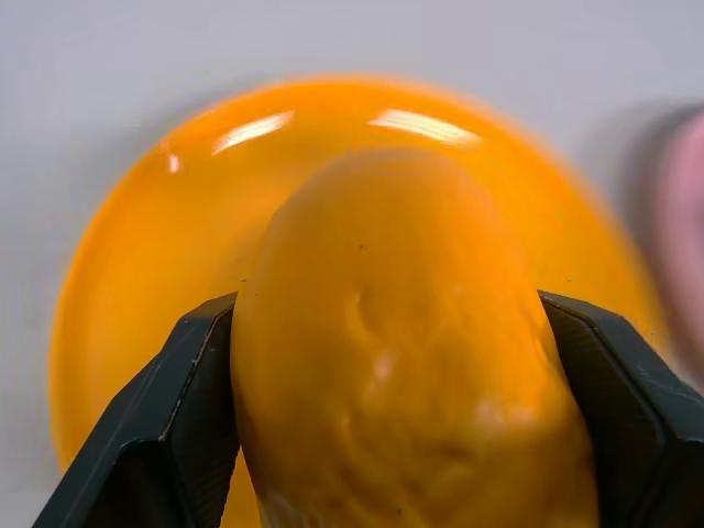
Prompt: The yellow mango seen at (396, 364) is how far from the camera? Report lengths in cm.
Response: 6.2 centimetres

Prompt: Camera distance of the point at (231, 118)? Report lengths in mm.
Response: 167 millimetres

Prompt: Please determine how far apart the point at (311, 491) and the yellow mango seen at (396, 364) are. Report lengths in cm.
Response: 2.2 centimetres

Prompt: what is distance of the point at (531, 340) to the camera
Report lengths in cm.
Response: 6.9 centimetres

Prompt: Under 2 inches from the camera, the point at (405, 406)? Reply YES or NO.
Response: NO

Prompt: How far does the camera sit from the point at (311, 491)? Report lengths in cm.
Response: 6.2 centimetres

